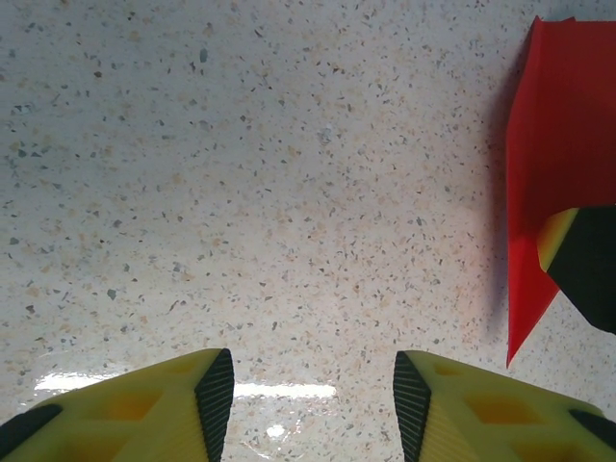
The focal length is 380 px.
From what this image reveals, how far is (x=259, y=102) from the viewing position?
0.17 metres

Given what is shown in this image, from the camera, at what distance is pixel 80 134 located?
0.465ft

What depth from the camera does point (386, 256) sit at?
0.665 ft

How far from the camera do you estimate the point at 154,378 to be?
0.238ft

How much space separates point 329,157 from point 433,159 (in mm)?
65

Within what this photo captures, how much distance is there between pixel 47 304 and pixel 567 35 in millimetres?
316

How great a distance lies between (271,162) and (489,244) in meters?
0.15

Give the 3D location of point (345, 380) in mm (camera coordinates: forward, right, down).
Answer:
(201, 20, 81)

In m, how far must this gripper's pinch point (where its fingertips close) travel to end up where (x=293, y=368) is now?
0.10

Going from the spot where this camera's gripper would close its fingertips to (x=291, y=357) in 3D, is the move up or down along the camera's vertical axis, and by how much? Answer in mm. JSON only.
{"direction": "down", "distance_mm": 29}

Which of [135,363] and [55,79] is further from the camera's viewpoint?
[135,363]

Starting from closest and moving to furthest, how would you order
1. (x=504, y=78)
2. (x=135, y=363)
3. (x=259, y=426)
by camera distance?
(x=135, y=363) → (x=259, y=426) → (x=504, y=78)

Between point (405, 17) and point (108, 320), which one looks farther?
point (405, 17)

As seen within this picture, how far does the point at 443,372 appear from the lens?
7.6cm

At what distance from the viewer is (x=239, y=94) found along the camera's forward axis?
163 mm

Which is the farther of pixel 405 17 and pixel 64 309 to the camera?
pixel 405 17

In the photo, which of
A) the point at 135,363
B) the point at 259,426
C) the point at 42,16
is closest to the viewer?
the point at 42,16

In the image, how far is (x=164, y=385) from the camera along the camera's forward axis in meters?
0.07

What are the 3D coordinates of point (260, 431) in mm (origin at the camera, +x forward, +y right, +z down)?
(184, -24, 100)

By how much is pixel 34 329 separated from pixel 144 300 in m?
0.04

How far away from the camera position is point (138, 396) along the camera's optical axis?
0.07 meters

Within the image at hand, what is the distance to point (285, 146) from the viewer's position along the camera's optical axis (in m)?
0.17

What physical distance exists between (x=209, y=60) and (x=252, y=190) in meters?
0.06

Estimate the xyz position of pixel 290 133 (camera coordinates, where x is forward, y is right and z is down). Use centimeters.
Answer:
(17.4, -0.8, -4.5)

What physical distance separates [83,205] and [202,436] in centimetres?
11.1

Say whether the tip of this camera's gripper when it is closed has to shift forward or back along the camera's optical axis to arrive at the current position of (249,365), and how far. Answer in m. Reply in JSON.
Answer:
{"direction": "forward", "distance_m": 0.085}

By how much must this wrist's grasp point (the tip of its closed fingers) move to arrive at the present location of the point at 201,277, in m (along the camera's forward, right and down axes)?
(0.072, -0.048, -0.013)
